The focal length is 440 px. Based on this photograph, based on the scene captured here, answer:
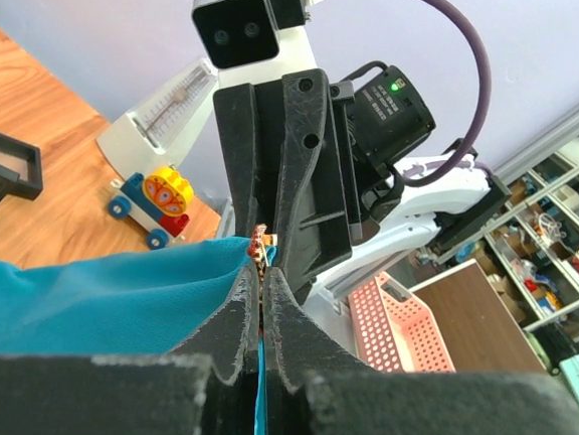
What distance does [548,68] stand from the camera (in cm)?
69.4

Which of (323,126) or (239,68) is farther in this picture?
(239,68)

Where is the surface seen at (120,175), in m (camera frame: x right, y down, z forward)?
(-0.245, -0.060, 0.616)

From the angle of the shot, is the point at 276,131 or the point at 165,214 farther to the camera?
the point at 165,214

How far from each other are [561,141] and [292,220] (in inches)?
27.72

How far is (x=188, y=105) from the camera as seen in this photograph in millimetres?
594

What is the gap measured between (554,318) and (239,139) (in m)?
4.598

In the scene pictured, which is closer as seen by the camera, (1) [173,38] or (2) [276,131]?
(2) [276,131]

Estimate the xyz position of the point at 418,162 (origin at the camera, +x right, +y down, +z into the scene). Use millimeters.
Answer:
(132, -56, 456)

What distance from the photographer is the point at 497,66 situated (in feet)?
2.276

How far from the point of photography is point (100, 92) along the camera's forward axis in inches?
28.58

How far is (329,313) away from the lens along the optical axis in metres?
0.832

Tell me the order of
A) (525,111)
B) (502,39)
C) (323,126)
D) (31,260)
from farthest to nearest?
(525,111) → (502,39) → (31,260) → (323,126)

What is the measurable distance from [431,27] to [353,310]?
1.742 feet

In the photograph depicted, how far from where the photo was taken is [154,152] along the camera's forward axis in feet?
1.967

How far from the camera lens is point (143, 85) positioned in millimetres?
719

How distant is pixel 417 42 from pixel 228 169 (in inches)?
22.41

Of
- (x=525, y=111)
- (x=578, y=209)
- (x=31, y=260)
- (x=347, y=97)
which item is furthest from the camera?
(x=578, y=209)

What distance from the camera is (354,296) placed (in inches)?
35.83

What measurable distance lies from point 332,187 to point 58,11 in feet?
2.153

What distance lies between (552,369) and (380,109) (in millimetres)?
4341

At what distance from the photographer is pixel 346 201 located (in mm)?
255

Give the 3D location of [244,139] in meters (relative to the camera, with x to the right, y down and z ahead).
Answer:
(-0.023, -0.040, 0.225)
